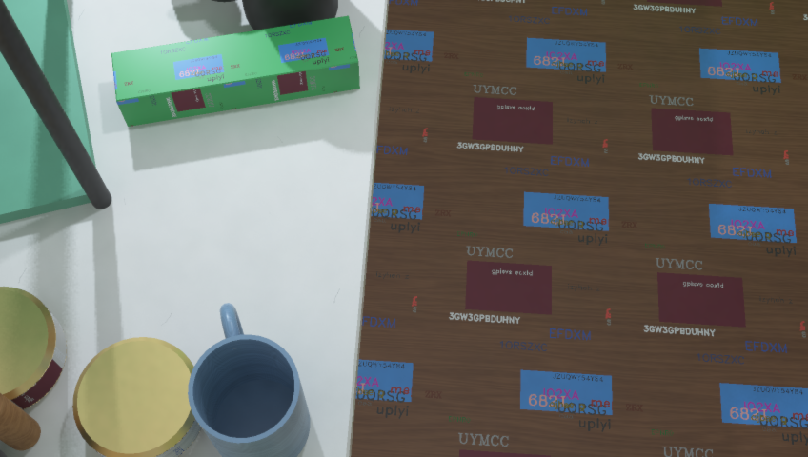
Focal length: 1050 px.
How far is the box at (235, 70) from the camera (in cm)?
79.1
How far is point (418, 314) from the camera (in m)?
1.566
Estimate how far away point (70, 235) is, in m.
0.782
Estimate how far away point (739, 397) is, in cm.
152.1
